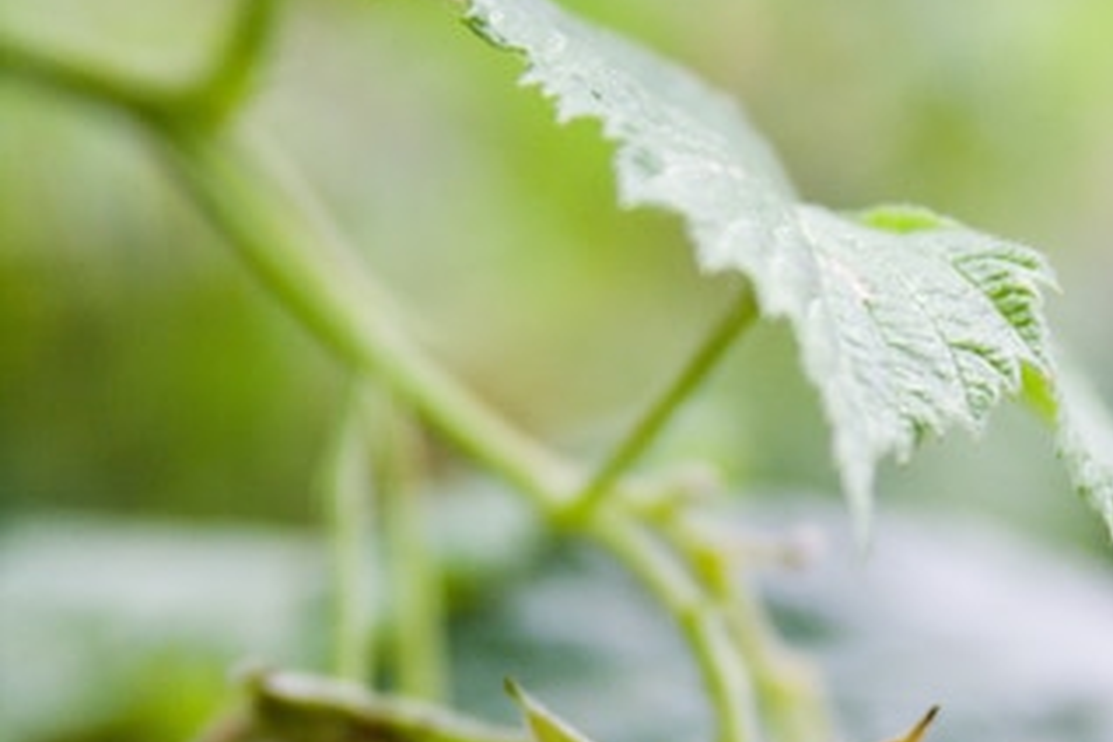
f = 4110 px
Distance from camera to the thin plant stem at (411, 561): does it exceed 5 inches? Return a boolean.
True
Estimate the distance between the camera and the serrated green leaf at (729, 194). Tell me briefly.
5.3 inches from the camera.
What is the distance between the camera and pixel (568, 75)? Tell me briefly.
It's 5.3 inches away.
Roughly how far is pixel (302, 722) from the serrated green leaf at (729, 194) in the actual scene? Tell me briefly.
Estimated: 1.5 inches.
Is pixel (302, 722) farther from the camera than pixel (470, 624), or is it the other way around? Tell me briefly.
Pixel (470, 624), it's more distant.
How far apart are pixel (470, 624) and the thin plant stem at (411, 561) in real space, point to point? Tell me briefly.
approx 1.0 inches
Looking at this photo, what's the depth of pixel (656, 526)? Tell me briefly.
About 6.8 inches.
